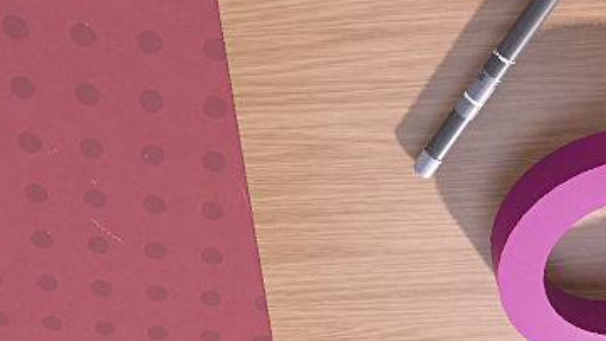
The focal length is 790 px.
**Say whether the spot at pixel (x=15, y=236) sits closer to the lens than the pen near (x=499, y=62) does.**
nope

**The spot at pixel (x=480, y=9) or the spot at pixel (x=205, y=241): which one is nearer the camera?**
spot at pixel (x=480, y=9)

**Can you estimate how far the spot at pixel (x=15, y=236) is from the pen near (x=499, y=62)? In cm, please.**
23.3

